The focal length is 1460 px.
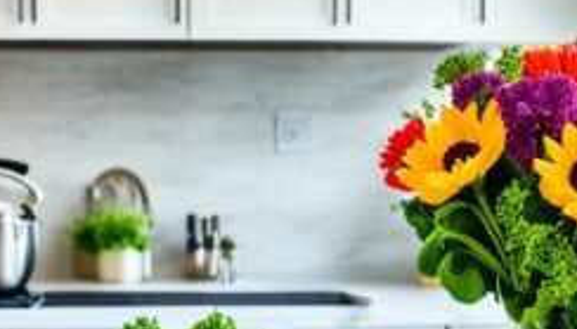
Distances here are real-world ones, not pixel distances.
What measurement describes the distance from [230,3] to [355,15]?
0.35m

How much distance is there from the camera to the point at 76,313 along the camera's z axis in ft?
11.9

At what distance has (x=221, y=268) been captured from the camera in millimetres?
4408

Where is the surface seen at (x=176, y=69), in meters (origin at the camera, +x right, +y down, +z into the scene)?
(-0.35, -0.29, 4.51)

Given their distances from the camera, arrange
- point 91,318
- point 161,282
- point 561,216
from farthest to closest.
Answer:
1. point 161,282
2. point 91,318
3. point 561,216

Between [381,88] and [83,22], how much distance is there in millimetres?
1013

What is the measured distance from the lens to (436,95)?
14.9ft

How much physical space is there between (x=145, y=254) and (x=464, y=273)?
2.91 metres

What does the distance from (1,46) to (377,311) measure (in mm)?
1471

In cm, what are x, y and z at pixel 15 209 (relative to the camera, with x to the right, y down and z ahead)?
(-73, 12, 387)

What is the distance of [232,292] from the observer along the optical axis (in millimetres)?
4108

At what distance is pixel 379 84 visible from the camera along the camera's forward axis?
4.56 meters

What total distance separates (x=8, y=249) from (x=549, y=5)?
1.68 meters

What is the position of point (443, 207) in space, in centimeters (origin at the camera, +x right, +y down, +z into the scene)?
(16, 4, 149)

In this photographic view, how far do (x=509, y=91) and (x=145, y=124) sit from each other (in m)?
3.11

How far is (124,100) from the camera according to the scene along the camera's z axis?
448cm

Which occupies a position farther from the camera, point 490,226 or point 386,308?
point 386,308

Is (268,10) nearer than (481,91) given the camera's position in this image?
No

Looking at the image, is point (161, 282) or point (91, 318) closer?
point (91, 318)

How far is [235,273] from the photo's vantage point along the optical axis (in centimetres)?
443

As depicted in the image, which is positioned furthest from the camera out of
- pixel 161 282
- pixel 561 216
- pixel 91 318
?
pixel 161 282

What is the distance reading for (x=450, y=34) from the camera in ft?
13.7

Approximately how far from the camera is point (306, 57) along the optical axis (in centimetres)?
455
